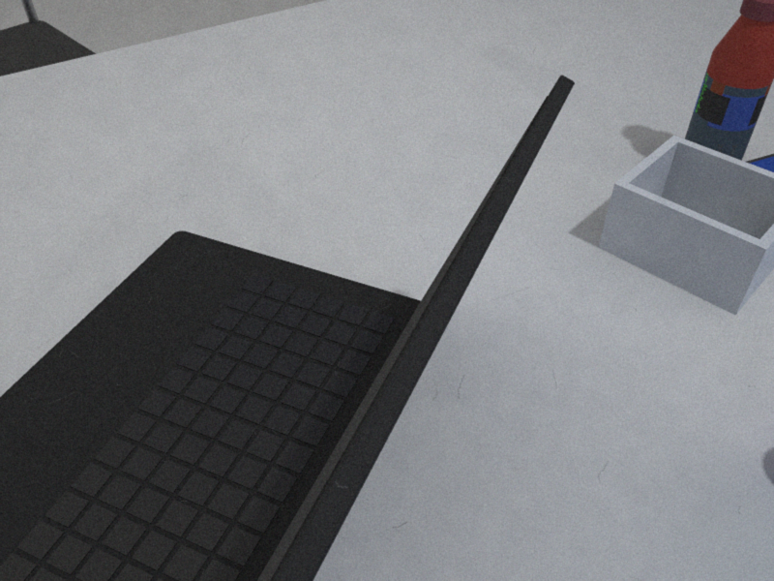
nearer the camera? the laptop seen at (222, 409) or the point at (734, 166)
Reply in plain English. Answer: The laptop seen at (222, 409) is nearer the lens.
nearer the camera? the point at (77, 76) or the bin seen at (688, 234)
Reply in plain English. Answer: The bin seen at (688, 234) is nearer the lens.
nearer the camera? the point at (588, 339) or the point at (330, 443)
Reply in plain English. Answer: The point at (330, 443) is nearer the lens.
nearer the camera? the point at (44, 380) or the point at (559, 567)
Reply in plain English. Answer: The point at (559, 567) is nearer the lens.
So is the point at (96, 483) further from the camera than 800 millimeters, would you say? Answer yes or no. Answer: no
